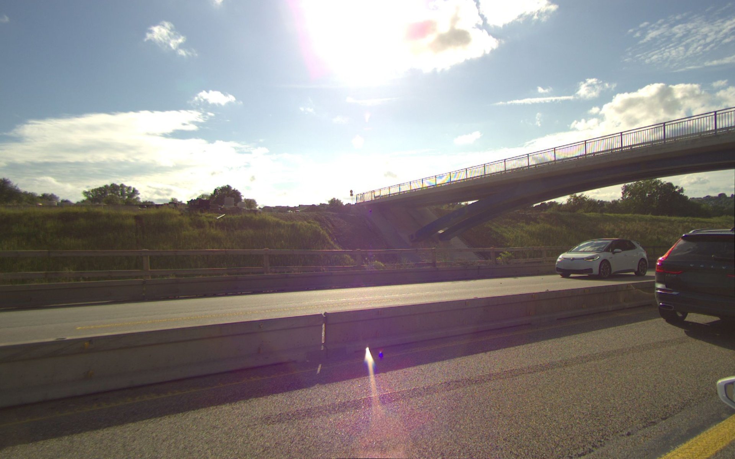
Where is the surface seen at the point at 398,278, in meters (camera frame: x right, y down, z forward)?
(1.03, 1.62, 13.62)

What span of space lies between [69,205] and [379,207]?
3861 centimetres

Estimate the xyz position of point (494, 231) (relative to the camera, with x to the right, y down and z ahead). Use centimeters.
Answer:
(2074, -10, 6283)

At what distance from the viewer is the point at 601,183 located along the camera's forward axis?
36.1 metres

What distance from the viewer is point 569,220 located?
77418 millimetres

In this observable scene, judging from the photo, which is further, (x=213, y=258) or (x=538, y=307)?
(x=213, y=258)

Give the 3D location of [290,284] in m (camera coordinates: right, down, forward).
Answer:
(-2.45, 1.55, 11.59)

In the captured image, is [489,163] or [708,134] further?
[489,163]

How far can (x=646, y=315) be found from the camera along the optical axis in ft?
19.0

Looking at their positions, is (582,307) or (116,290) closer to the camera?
(582,307)

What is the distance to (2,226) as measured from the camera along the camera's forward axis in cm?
3581

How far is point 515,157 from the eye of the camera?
109 feet

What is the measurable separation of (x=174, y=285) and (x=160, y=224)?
3557 cm

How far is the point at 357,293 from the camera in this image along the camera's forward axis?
9582mm

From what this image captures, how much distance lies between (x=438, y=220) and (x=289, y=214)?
19.9 m

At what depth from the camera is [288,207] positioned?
64.6 meters

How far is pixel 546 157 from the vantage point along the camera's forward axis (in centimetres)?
3050

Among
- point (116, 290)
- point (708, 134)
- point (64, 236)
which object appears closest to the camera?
point (116, 290)

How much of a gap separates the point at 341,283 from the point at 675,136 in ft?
76.3

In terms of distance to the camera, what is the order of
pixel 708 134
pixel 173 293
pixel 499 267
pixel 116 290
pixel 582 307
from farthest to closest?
1. pixel 708 134
2. pixel 499 267
3. pixel 173 293
4. pixel 116 290
5. pixel 582 307

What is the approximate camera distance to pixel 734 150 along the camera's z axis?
22448 millimetres

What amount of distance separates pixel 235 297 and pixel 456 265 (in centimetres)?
914

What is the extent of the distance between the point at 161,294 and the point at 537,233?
67.0 meters
